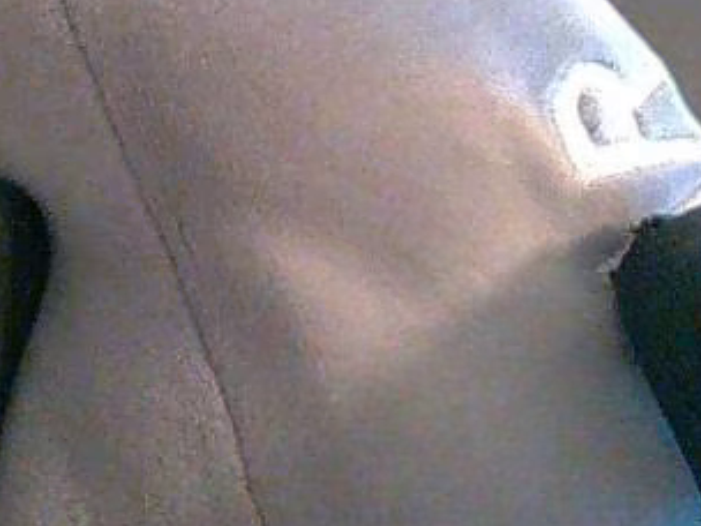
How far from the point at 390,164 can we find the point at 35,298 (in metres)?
0.038

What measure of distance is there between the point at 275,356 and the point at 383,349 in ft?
0.034

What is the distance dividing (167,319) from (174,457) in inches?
0.51

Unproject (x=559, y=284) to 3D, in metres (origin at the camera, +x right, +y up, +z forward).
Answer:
(0.021, -0.002, 0.100)

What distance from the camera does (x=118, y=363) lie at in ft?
0.300

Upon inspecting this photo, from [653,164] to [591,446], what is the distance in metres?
0.031

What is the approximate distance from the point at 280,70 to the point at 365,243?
0.77 inches

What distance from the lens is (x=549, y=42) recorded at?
0.341 feet

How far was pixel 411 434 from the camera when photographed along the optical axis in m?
0.091

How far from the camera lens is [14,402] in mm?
90

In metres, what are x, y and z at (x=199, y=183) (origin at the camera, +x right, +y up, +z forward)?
(-0.015, 0.008, 0.093)

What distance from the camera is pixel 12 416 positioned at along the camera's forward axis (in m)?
0.090

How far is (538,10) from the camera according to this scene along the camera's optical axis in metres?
0.104

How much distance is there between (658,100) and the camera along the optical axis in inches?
4.21

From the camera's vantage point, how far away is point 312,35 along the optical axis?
0.315 feet

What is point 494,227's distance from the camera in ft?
0.324

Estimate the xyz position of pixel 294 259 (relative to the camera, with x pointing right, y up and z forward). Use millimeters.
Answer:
(-6, 0, 93)
